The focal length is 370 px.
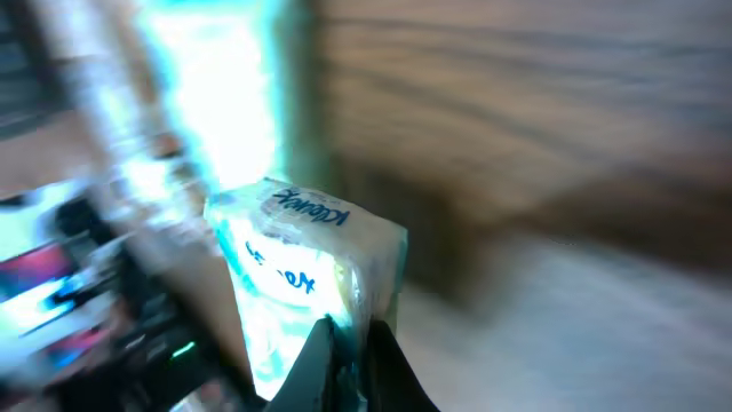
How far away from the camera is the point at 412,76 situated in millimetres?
109

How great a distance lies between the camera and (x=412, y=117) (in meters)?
0.115

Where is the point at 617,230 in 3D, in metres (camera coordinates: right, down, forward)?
(0.057, 0.006, 0.083)

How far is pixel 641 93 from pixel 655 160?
0.045 ft

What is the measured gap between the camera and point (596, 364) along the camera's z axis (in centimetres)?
10.0

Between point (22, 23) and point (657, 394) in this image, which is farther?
point (22, 23)

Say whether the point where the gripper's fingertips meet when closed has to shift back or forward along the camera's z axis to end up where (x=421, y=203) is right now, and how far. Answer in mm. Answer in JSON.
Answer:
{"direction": "forward", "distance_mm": 32}

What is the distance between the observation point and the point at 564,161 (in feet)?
0.281

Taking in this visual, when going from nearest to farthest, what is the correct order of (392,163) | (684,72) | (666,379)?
(684,72)
(666,379)
(392,163)

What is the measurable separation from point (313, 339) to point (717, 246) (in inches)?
3.24

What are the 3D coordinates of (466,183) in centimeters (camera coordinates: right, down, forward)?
(3.1, -0.6, 11.0)

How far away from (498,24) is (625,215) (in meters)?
0.051

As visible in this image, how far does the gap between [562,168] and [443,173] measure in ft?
0.117

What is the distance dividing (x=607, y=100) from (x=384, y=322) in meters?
0.069

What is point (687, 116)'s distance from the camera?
0.218 feet

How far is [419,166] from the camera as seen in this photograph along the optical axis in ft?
0.397

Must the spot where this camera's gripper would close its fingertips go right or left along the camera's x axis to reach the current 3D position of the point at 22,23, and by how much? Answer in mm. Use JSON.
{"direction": "left", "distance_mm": 346}

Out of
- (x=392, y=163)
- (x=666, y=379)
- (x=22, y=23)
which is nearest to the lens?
(x=666, y=379)

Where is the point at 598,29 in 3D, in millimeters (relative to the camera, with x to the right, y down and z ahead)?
(46, -34, 71)

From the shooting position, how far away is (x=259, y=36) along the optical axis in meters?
0.116

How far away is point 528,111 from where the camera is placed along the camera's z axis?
8.8 cm

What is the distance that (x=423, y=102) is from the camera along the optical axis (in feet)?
0.359

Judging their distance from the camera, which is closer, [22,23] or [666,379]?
[666,379]

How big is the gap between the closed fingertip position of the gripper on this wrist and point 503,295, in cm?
4.9

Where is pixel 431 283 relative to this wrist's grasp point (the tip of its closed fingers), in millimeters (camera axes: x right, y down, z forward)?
(26, -5, 44)

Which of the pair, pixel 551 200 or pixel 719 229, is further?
pixel 551 200
